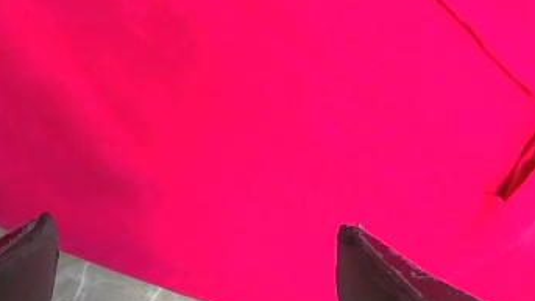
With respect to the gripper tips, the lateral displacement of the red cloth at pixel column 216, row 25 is 0.3 cm to the right.
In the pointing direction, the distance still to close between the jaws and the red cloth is 12.2 cm.
